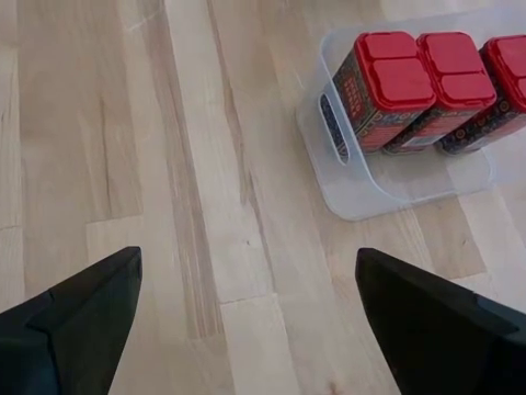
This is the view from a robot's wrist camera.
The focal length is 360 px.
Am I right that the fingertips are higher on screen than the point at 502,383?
yes
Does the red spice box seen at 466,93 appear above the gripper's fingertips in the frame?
yes
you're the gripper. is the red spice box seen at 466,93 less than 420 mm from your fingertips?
yes
